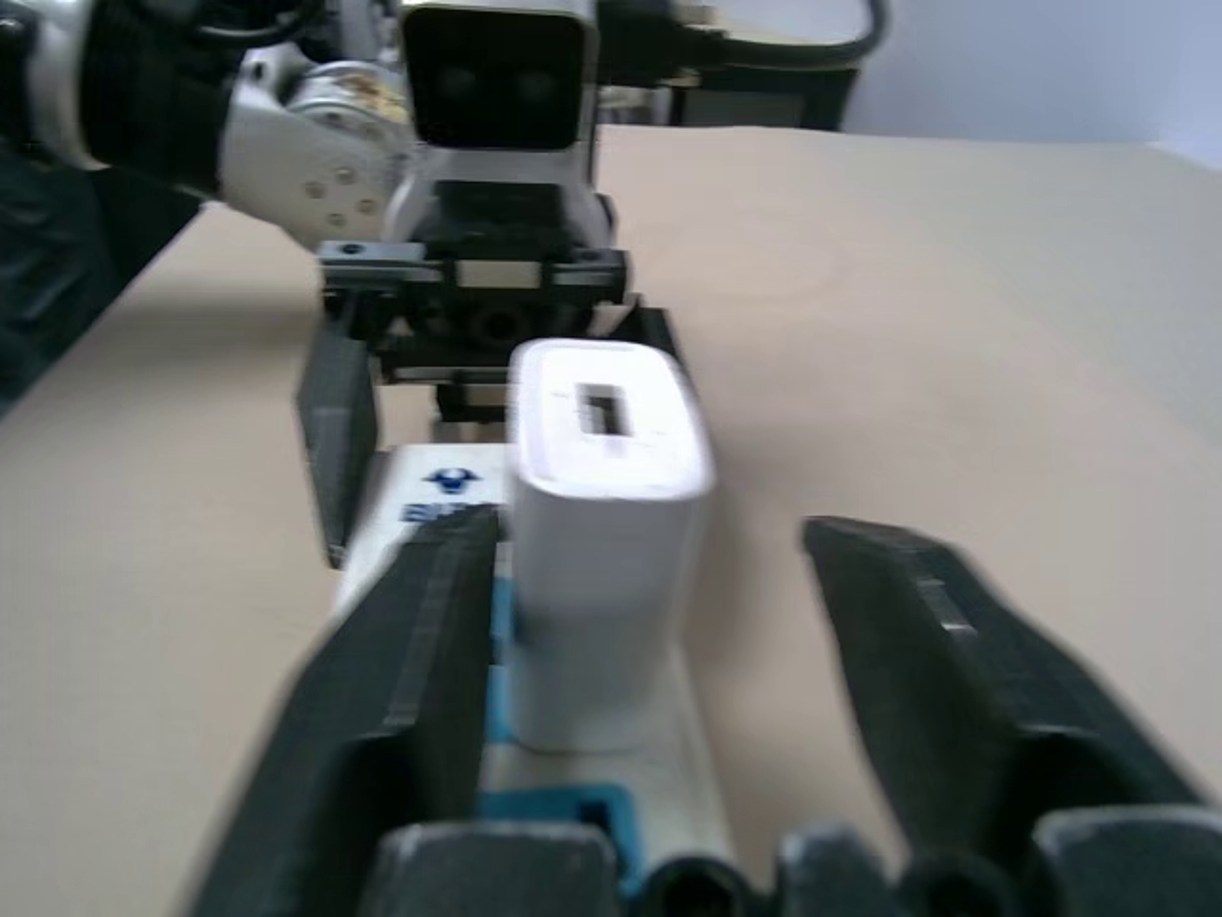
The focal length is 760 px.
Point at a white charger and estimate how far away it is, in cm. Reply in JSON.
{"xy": [608, 457], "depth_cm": 10.1}
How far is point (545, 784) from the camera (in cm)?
11.5
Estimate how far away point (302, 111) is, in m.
0.245
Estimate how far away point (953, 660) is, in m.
0.067
